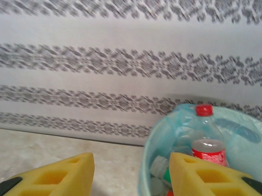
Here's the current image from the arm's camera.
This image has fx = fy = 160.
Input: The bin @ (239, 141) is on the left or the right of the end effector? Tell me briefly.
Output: Looks like right.
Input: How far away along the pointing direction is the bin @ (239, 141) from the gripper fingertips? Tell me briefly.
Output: Around 20 cm to go.
